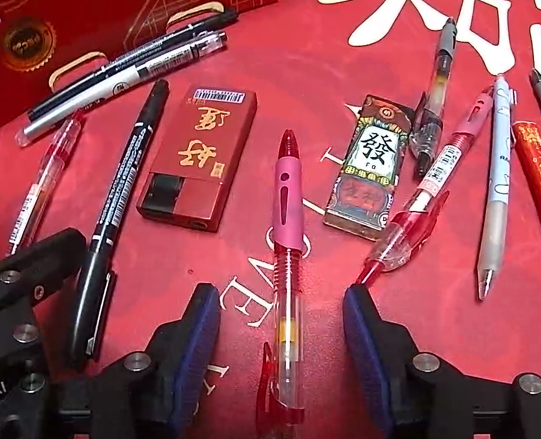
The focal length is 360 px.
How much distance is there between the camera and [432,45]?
190 millimetres

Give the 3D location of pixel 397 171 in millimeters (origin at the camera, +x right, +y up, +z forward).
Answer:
(51, 19, 139)

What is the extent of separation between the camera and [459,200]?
0.144 metres

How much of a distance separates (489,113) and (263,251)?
135 millimetres

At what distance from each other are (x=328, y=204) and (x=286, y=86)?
7.3 cm

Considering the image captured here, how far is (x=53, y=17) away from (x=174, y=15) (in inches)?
2.85

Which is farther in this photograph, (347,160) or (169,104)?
(169,104)

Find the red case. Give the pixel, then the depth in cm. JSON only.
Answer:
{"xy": [197, 158], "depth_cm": 14.3}

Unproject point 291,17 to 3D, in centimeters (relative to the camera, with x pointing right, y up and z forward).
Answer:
(1.3, 12.7, 20.2)

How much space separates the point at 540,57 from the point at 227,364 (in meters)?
0.281

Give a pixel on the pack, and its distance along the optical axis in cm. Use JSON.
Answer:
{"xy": [369, 164], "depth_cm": 14.0}

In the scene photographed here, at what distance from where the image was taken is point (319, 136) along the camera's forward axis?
0.523 ft

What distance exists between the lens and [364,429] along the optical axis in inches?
4.23

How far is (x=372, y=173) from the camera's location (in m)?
0.138

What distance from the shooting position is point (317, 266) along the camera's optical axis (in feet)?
0.438

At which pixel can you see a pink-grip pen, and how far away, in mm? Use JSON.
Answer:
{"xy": [287, 269], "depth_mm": 127}

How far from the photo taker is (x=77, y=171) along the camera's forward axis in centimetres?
15.6

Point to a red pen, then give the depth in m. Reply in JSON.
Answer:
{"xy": [428, 181], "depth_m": 0.137}

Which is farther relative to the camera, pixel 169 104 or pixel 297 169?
pixel 169 104

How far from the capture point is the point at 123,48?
18.3 centimetres

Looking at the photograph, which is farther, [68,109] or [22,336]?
[68,109]
